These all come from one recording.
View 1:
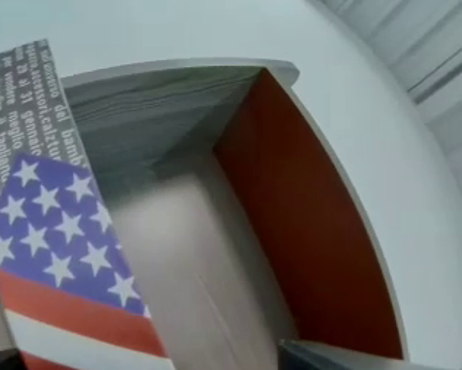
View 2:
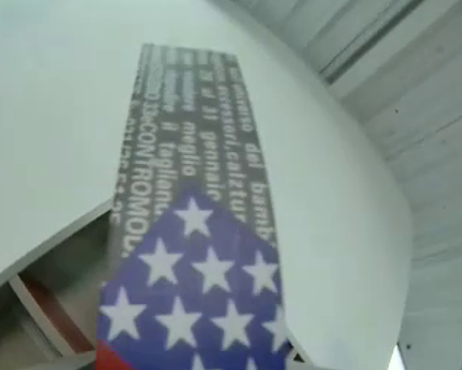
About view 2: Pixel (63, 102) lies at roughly 40.8 centimetres from the camera.
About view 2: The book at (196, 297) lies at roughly 6.6 centimetres from the camera.
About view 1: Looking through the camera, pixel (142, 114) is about 17.0 centimetres away.
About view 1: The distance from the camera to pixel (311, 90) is 57.1 centimetres.
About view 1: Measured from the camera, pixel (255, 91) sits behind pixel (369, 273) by 4.7 centimetres.
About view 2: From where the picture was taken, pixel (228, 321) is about 6.4 centimetres away.
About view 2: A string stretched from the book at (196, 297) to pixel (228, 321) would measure 1.3 centimetres.
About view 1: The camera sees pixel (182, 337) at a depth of 18.3 centimetres.
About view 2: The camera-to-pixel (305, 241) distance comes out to 56.6 centimetres.
